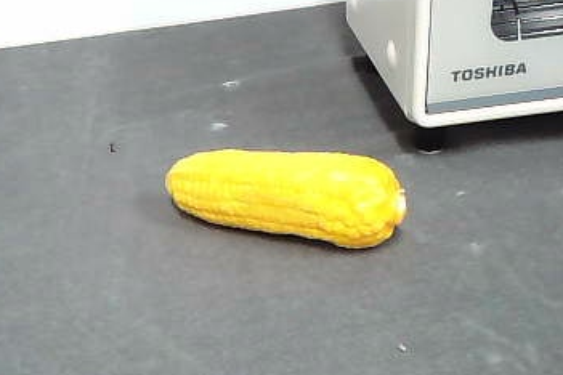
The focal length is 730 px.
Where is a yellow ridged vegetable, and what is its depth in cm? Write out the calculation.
Location: (344, 201)
Endpoints: (278, 233), (293, 153)
Apparent size = sqrt((293 - 278)^2 + (233 - 153)^2) = 81 px
Actual size: about 4.2 cm
Distance = focal length * actual size / apparent size = 730 * 4.2 / 81 = 37.9 cm
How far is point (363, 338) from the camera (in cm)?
31.6
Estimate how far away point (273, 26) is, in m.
0.69
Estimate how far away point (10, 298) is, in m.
0.37
